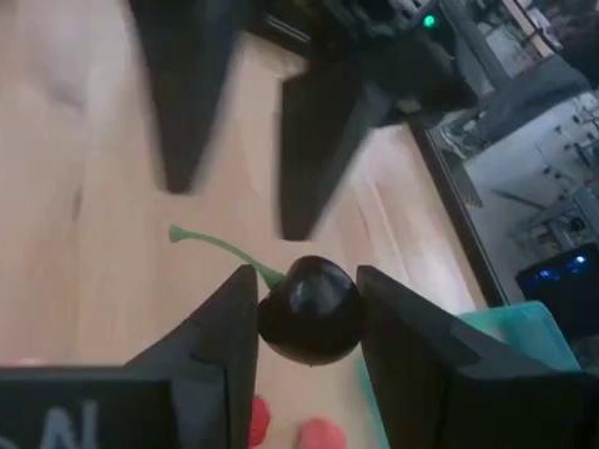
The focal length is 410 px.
**Question:** Please report the distance between the lens and the dark berry near column 313, row 309.
**Answer:** 9.4 cm

